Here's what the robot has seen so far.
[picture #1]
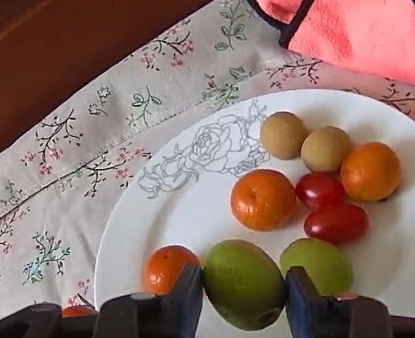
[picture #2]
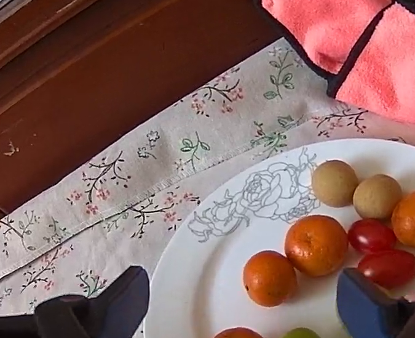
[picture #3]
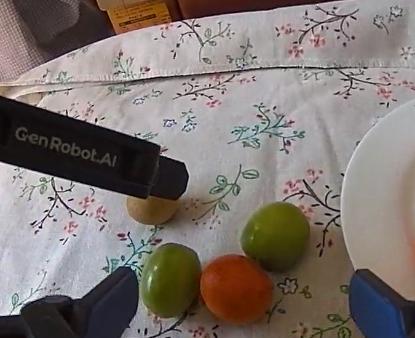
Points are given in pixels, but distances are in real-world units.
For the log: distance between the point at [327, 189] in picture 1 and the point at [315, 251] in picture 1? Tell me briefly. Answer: Roughly 4 cm in a straight line.
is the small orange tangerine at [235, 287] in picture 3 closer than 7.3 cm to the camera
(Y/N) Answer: N
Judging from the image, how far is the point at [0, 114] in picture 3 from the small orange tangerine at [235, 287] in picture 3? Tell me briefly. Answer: Somewhere around 11 cm.
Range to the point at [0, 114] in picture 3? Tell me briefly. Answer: It's about 13 cm away.
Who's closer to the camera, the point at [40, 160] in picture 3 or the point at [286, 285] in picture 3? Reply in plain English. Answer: The point at [40, 160] in picture 3, by the look of it.
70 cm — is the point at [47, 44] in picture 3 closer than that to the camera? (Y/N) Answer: Y
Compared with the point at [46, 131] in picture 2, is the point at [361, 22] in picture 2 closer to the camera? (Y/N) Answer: Y
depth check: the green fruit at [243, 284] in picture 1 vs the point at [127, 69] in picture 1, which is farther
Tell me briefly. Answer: I think the point at [127, 69] in picture 1.
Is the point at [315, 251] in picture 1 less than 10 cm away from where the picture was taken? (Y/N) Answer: N
